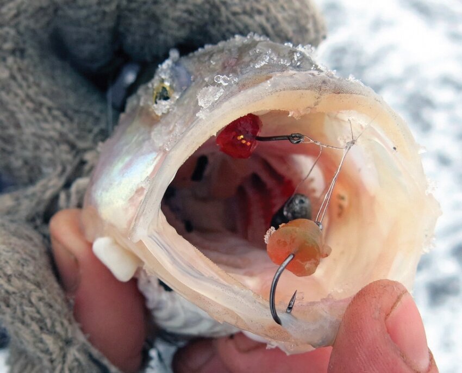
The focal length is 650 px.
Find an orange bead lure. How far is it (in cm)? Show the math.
Pixel: (298, 246)
Endpoints: (268, 239), (329, 253)
Apparent span = √((329 - 268)² + (253 - 239)²) = 63 px
True span ≈ 1.1 cm
Depth = focal length · true span / apparent span = 650 · 1.1 / 63 = 11.3 cm
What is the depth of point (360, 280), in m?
0.125
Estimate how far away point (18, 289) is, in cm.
14.0
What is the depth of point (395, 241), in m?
0.127
